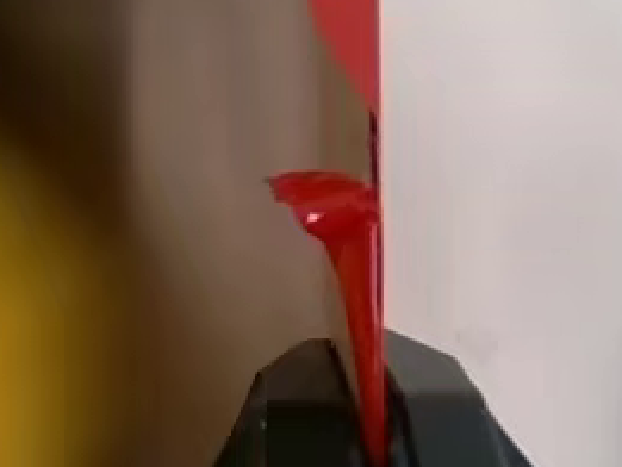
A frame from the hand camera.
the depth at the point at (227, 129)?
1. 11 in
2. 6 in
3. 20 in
2. 6 in
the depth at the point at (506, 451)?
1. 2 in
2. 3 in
2. 3 in
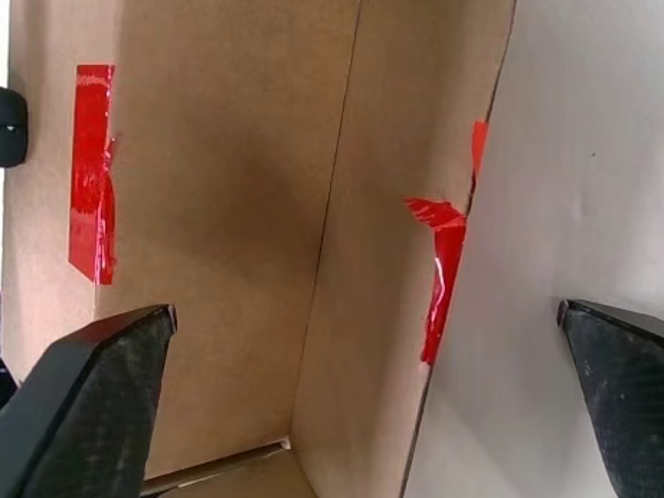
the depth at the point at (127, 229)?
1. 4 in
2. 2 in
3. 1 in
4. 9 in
1. 4 in
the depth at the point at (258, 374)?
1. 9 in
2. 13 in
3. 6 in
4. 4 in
3. 6 in
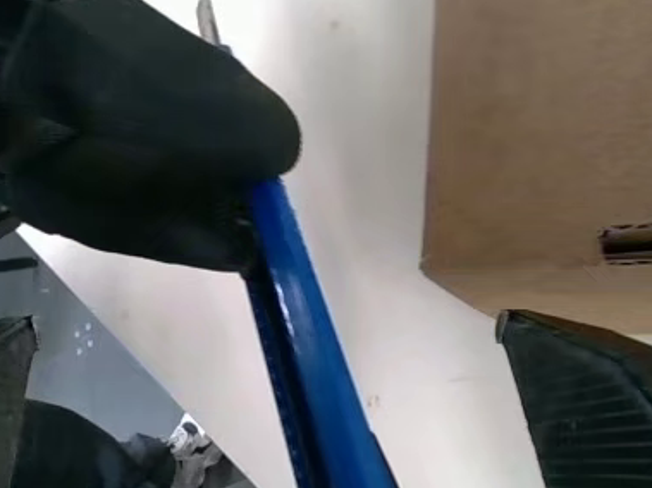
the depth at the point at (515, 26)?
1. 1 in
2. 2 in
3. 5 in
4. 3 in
3. 5 in
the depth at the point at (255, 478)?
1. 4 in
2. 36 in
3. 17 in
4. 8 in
4. 8 in
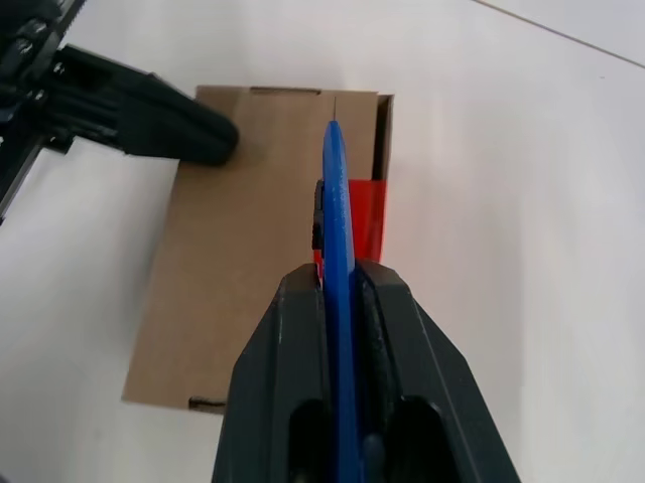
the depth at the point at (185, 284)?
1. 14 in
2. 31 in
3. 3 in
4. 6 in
4. 6 in
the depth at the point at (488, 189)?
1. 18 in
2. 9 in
2. 9 in
